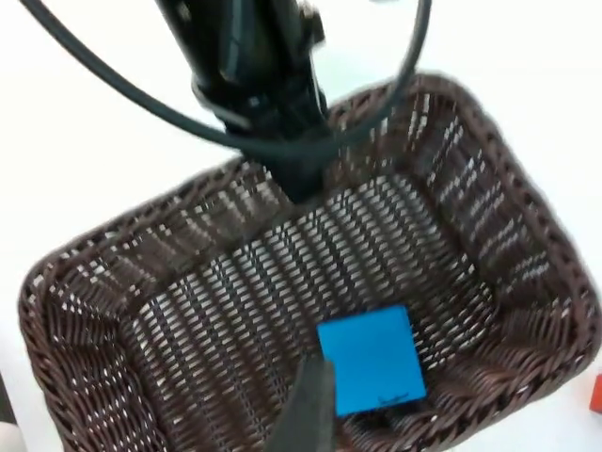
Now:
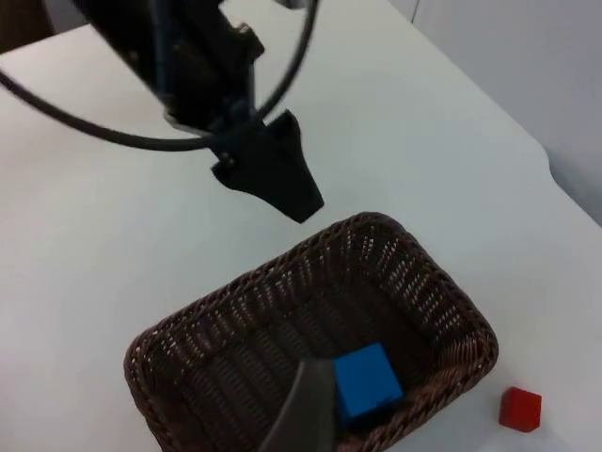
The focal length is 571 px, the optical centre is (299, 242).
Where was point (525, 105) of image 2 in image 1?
out of view
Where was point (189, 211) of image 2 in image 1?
hidden
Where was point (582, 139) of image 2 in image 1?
out of view
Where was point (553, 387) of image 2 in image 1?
out of view
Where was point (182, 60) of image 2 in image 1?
moved
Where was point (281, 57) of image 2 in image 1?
out of view
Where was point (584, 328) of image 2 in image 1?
out of view
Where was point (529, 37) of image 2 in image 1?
out of view
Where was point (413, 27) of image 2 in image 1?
out of view
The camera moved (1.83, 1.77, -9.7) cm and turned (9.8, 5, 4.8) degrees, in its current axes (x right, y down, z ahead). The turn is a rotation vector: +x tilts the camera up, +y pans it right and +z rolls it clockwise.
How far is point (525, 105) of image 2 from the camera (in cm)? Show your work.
Same point in image 1: out of view, so can't triangulate
Estimated depth ≈ 72.5 cm
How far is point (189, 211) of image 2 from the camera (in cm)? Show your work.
Same point in image 1: hidden, so can't triangulate
Estimated depth ≈ 63.7 cm
